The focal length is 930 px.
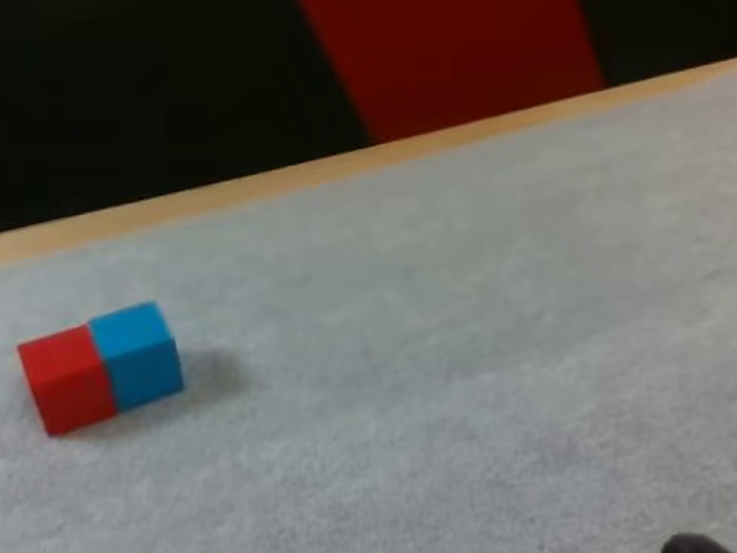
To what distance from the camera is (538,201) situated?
2.168ft

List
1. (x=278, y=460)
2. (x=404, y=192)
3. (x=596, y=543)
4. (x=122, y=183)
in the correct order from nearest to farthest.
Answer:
(x=596, y=543), (x=278, y=460), (x=404, y=192), (x=122, y=183)

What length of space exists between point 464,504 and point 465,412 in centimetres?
6.3

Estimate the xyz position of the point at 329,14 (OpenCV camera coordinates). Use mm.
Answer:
(-40, -270, 990)

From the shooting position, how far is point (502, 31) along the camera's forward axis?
108.2 cm

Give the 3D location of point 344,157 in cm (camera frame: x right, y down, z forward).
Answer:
(-1.8, -9.2, 72.9)

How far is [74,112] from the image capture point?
92.4 cm

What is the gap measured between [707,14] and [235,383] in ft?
2.956

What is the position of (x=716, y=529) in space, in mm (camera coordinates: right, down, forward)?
(160, 117, 426)

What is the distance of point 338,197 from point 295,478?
268mm

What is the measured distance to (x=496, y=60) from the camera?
1098mm

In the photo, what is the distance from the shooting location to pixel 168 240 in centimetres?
64.2

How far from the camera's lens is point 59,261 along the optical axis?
62.7 cm

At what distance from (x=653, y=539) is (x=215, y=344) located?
0.267 m

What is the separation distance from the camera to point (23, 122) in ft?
2.978

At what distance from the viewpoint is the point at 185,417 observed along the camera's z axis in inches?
19.76

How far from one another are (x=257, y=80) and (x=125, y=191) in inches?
7.02

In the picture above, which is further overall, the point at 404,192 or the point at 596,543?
the point at 404,192

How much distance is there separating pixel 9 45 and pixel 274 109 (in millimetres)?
266

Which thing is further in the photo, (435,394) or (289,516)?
(435,394)

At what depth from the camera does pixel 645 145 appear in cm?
71.9

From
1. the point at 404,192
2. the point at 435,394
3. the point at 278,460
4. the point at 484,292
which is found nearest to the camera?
the point at 278,460

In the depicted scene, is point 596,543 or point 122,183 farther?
point 122,183
